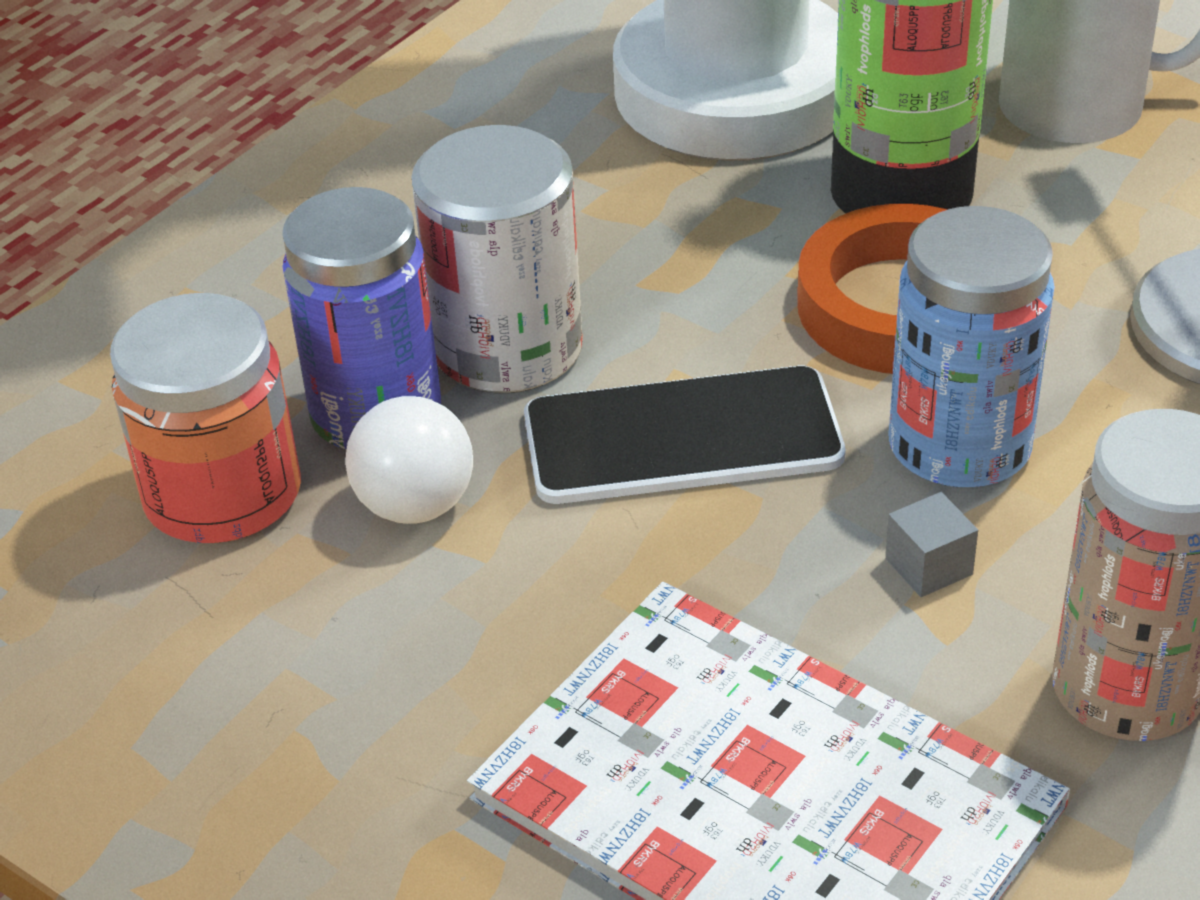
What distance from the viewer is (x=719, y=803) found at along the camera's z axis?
80.0 centimetres

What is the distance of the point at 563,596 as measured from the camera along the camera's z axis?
2.955ft

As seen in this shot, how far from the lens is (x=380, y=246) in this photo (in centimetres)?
90.2

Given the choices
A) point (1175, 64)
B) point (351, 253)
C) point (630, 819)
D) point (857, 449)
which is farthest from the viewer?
point (1175, 64)

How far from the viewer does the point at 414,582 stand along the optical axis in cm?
91.0

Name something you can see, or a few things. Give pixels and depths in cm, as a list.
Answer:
- ball [409, 459]: 89.9 cm
- phone [682, 434]: 96.2 cm

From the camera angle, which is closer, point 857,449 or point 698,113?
point 857,449

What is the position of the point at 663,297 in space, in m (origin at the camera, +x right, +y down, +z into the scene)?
(0.032, -0.077, 1.051)

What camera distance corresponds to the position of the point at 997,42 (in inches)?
47.84

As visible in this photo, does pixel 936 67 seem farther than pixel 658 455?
Yes

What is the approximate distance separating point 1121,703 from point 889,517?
0.439 ft

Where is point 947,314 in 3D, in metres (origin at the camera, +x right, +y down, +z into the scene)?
(0.147, -0.057, 0.875)

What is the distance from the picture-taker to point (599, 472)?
37.22 inches

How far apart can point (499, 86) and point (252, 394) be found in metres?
0.375

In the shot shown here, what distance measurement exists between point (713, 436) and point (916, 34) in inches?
8.80

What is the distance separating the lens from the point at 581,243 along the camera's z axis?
1087mm

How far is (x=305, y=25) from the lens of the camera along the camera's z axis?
3015mm

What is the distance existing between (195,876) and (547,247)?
32.5cm
